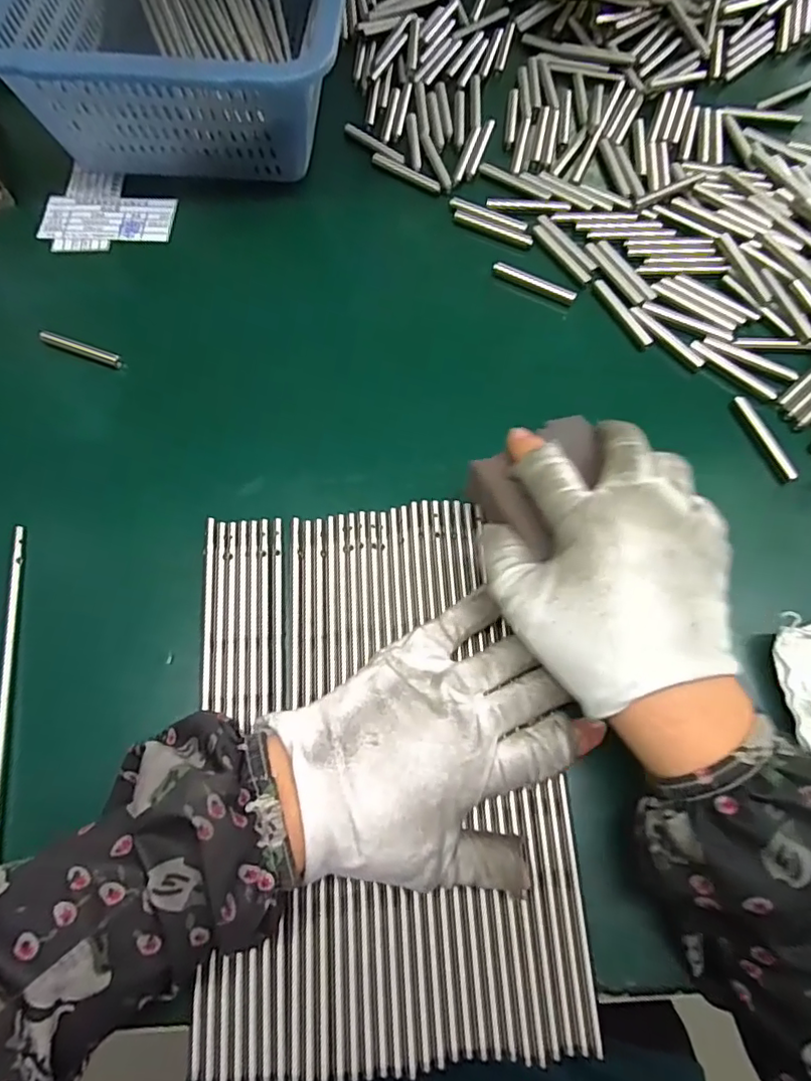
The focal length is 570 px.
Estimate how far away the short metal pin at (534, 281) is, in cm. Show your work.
Endpoints: (492, 267), (575, 301)
Physical size ≈ 6.0 cm
Size in the image = √((575 − 492)² + (301 − 267)²) = 90 px
Depth = focal length × physical size / size in the image = 570 × 6.0 / 90 = 38.0 cm
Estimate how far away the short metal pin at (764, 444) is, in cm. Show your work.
Endpoints: (735, 396), (793, 482)
Physical size ≈ 6.1 cm
Size in the image = √((793 − 735)² + (482 − 396)²) = 104 px
Depth = focal length × physical size / size in the image = 570 × 6.1 / 104 = 33.4 cm
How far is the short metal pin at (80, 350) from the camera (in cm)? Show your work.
Endpoints: (38, 335), (123, 365)
Physical size ≈ 5.8 cm
Size in the image = √((123 − 38)² + (365 − 335)²) = 90 px
Depth = focal length × physical size / size in the image = 570 × 5.8 / 90 = 36.7 cm
